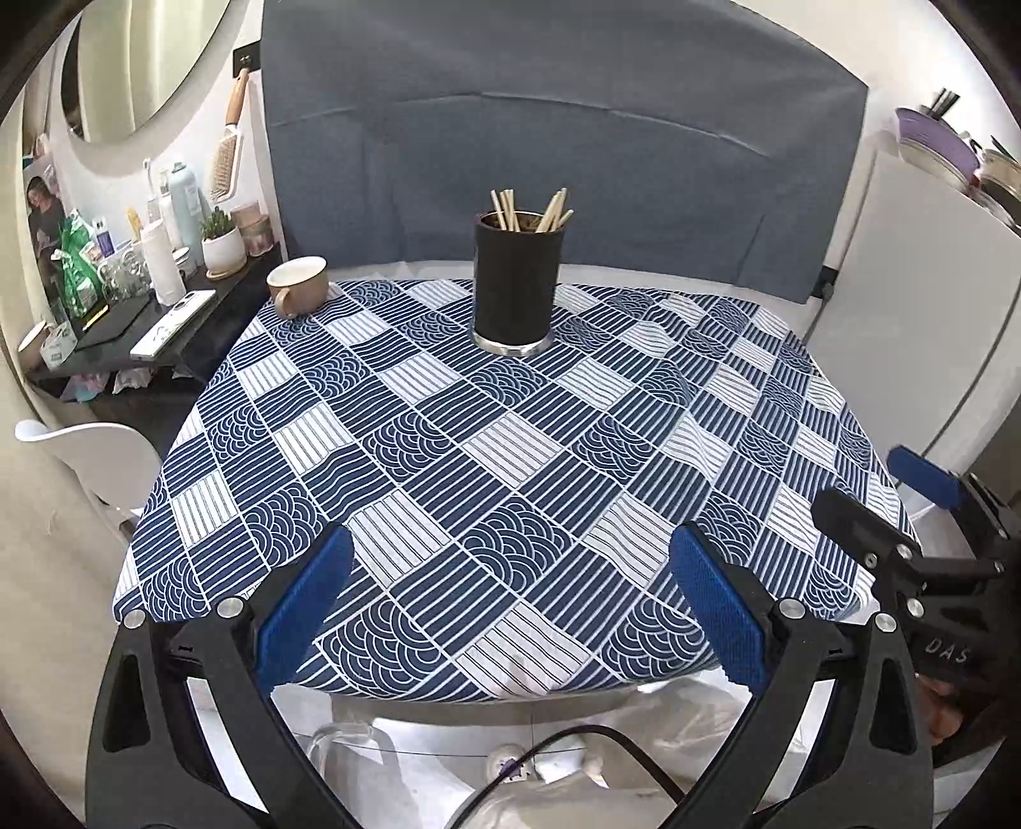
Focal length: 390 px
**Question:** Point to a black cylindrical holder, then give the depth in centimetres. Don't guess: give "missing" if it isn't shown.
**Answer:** [517, 284], 43 cm

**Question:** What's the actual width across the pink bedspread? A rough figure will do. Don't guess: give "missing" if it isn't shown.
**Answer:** missing

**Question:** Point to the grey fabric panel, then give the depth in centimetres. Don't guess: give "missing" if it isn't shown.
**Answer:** [543, 159], 54 cm

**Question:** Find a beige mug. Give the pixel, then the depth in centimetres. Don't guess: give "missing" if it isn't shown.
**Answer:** [299, 286], 49 cm

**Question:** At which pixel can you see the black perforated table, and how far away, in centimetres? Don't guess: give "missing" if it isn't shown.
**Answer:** missing

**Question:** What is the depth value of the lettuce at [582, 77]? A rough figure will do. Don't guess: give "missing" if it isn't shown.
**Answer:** missing

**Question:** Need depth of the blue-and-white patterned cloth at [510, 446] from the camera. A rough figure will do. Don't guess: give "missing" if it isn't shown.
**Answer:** 39 cm

